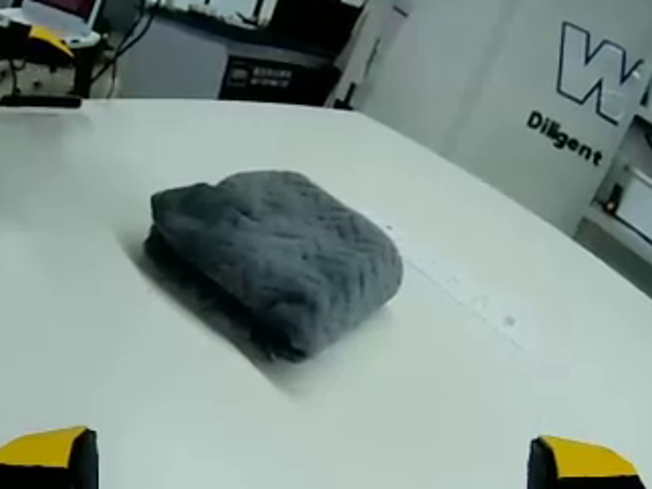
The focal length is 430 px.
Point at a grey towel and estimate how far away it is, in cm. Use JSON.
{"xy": [286, 256], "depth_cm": 31.5}
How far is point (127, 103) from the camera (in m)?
0.69
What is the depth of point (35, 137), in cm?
47.4
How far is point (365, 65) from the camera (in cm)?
249.9
